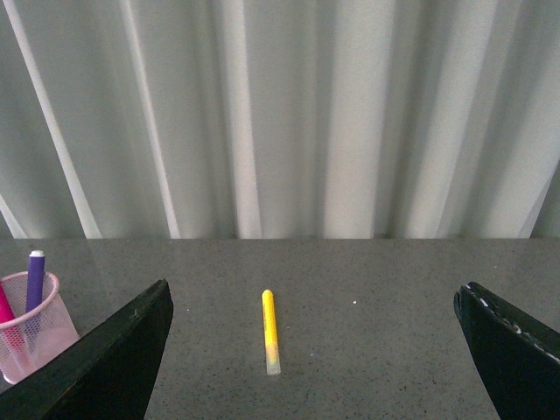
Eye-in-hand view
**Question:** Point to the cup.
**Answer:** 25,338

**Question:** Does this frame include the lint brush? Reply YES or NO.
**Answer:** NO

